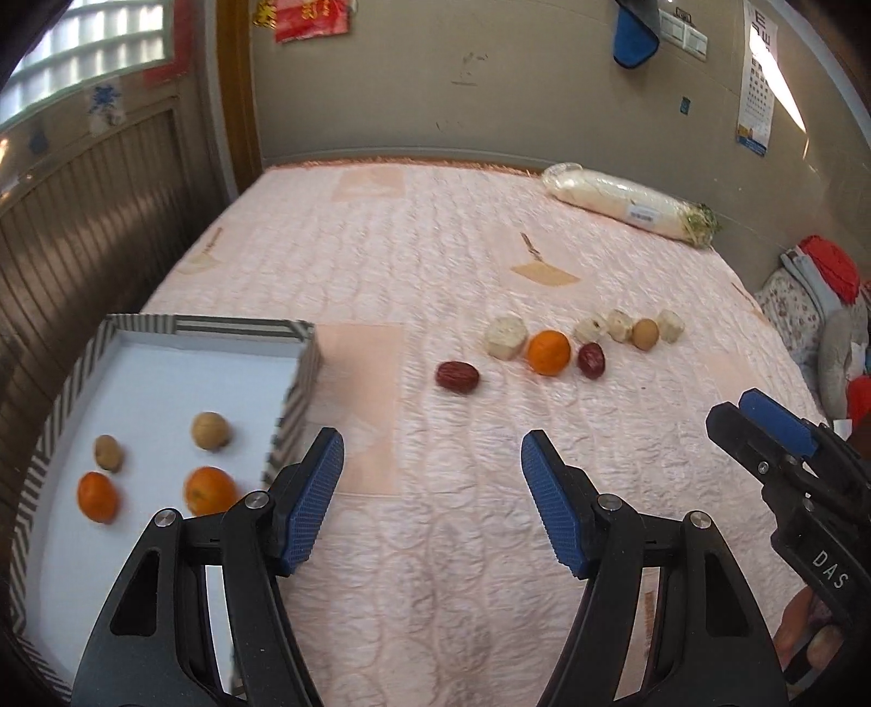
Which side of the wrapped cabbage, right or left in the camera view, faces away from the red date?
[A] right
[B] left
[A] right
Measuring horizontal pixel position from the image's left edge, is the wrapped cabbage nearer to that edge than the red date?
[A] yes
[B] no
[B] no
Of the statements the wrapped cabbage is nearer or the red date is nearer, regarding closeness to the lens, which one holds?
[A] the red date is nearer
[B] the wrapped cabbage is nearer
[A] the red date is nearer
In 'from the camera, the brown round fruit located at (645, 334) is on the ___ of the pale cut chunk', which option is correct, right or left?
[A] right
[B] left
[A] right
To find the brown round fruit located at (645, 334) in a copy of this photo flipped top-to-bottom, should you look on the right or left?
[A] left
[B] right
[B] right
